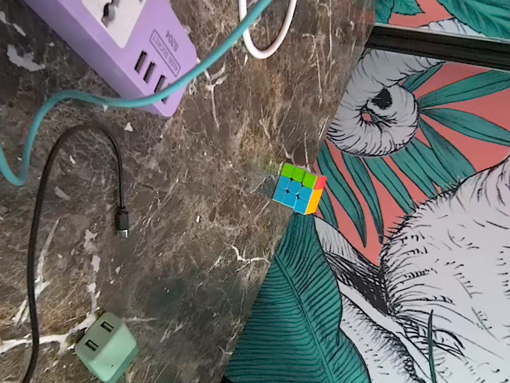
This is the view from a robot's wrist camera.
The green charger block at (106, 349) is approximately 5 cm in width.
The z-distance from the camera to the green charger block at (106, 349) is 29 cm.
